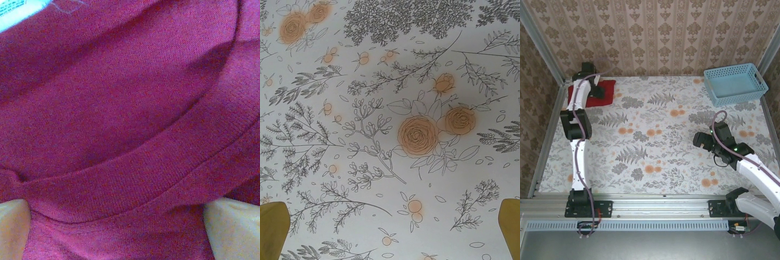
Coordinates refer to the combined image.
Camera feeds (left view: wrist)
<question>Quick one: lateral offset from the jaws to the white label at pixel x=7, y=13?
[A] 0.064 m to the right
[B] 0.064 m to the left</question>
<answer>B</answer>
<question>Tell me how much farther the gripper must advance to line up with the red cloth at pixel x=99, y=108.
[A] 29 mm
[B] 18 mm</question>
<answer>A</answer>
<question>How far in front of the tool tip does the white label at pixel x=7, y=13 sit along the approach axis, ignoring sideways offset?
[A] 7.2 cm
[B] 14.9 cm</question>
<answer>A</answer>
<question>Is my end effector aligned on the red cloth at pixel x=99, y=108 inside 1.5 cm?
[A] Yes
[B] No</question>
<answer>B</answer>
